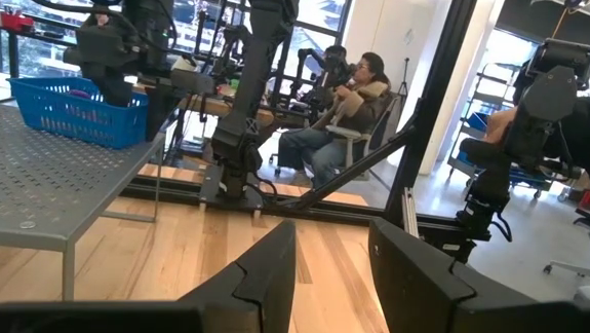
pixel x=509, y=42 camera range: 424 cm.
pixel x=489, y=74 camera range: 428 cm.
pixel x=565, y=304 camera range: 4 cm.
pixel x=420, y=196 camera range: 361 cm.
pixel x=546, y=250 camera range: 315 cm.
pixel x=526, y=9 camera range: 419 cm.
